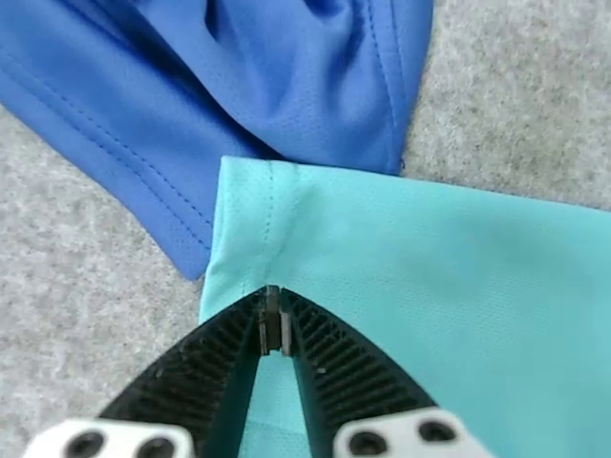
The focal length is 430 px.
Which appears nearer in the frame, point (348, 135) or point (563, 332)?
point (348, 135)

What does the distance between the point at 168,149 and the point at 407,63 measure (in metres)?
0.07

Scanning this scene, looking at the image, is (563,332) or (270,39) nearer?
(270,39)

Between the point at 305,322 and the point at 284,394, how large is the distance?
4.3 cm

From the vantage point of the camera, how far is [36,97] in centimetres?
12.6

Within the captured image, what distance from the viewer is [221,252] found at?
4.58 inches

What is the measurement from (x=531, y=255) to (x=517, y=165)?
29 mm

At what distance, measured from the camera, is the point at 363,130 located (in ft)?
0.38

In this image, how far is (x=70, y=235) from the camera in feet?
0.45

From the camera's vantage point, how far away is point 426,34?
0.423ft

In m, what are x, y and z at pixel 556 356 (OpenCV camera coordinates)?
(0.084, 0.043, 0.141)

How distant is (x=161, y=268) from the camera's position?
0.455 feet

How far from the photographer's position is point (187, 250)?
0.13 meters

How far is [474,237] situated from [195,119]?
0.09m

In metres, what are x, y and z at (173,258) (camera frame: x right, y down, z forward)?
(-0.036, 0.010, 0.127)

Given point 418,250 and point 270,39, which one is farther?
point 418,250

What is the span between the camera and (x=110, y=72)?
11.9 cm

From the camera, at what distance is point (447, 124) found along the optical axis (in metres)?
0.14

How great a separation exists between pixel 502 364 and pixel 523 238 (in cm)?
4.2

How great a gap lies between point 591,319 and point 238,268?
113mm

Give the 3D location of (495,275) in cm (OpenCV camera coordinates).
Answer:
(6.2, 1.6, 13.7)
